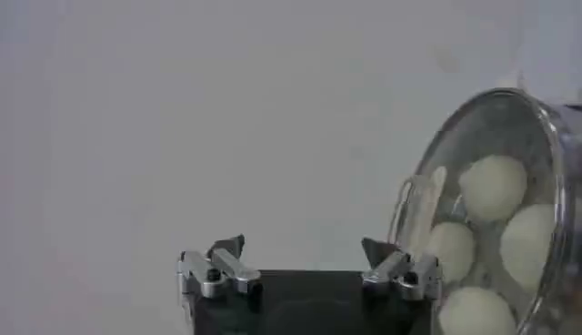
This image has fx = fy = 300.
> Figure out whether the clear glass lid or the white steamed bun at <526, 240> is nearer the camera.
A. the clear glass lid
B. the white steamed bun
B.
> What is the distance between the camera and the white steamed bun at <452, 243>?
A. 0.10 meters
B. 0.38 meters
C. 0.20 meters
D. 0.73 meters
B.
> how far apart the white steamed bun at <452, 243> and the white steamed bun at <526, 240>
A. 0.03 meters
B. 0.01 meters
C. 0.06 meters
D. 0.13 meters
D.
